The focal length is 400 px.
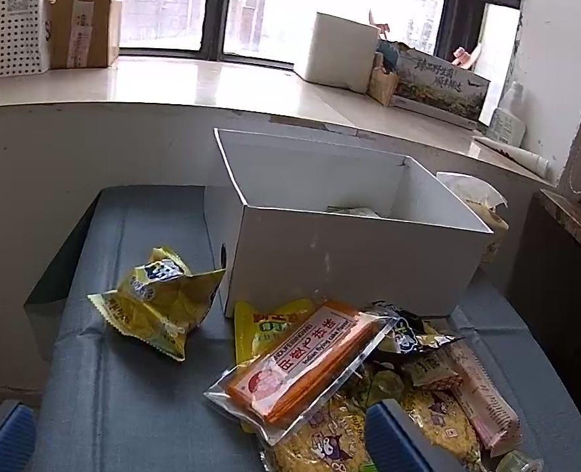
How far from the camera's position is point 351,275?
0.38 meters

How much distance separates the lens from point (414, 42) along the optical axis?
113.3 centimetres

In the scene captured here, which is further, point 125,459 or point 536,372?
point 536,372

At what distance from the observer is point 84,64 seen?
70.8 centimetres

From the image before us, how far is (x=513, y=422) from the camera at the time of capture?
29.2 cm

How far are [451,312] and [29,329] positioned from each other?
73.7 cm

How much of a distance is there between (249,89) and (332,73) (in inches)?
12.38

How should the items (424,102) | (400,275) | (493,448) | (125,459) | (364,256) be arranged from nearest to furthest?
(125,459)
(493,448)
(364,256)
(400,275)
(424,102)

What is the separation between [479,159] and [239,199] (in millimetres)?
559

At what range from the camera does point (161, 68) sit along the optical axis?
780 mm

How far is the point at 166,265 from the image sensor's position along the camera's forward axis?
0.32 metres

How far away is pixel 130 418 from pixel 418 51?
94.0 cm

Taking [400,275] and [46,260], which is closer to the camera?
[400,275]

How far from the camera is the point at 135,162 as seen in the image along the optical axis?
0.54 m

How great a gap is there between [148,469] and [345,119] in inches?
22.85

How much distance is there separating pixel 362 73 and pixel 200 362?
2.754 feet

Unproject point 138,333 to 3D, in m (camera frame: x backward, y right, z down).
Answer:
(-0.297, -0.121, 0.078)

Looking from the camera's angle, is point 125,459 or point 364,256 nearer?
point 125,459

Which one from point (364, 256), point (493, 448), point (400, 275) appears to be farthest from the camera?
point (400, 275)

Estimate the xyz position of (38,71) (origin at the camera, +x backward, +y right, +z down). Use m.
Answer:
(-0.636, -0.475, -0.351)

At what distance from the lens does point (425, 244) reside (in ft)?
1.27

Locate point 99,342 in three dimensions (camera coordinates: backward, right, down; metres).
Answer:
(-0.304, -0.161, 0.090)

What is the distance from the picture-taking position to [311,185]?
1.806ft
